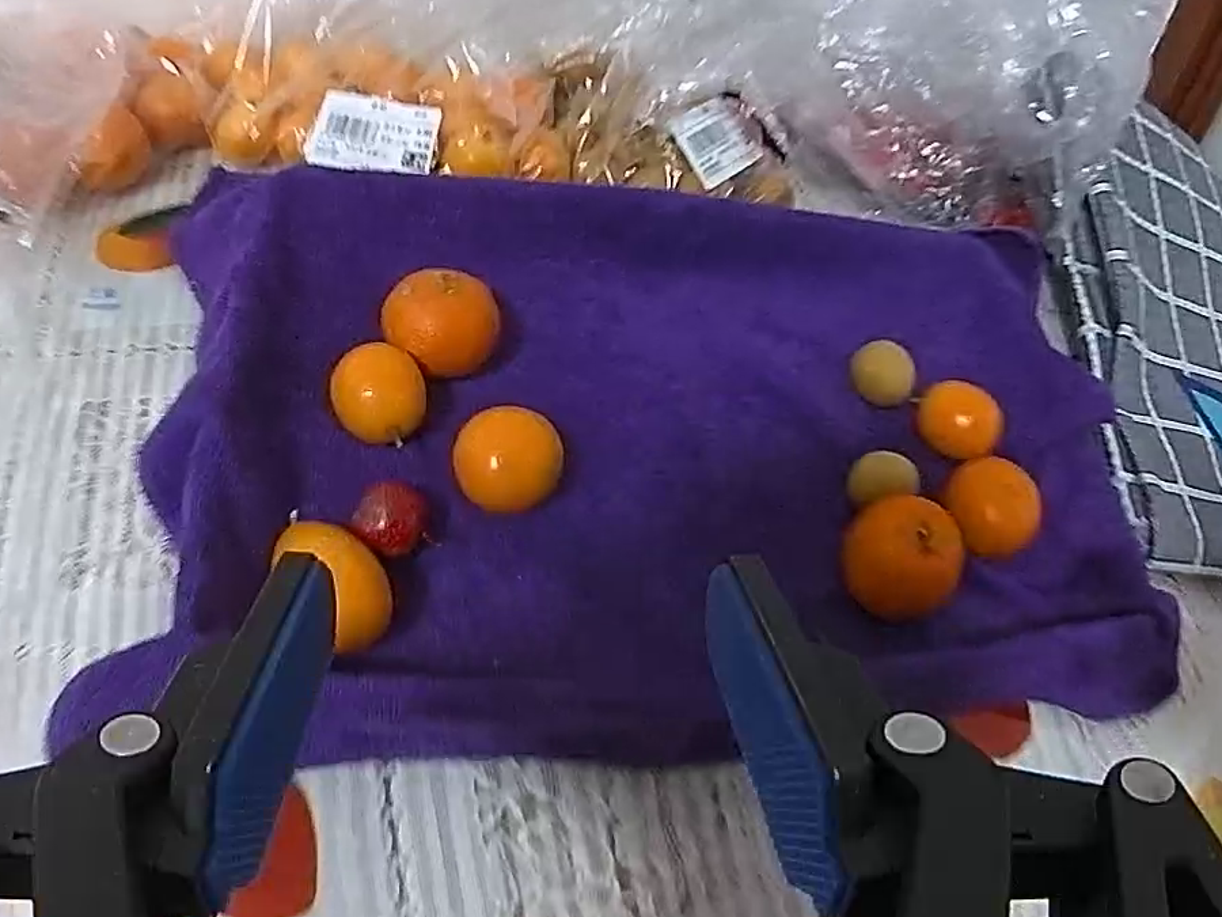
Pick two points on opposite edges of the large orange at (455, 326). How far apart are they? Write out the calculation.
Actual size ≈ 4.1 cm
Edge pixels: (397, 282), (491, 354)
Size in pixels = √((491 − 397)² + (354 − 282)²) = 118 px
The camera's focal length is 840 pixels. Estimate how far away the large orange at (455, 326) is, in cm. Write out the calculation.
Distance = focal length × actual size / size in pixels = 840 × 4.1 / 118 = 29.2 cm
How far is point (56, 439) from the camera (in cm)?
26.3
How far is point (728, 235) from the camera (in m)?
0.348
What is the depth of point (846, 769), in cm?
6.9
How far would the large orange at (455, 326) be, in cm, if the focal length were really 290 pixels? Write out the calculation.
Distance = focal length × actual size / size in pixels = 290 × 4.1 / 118 = 10.1 cm
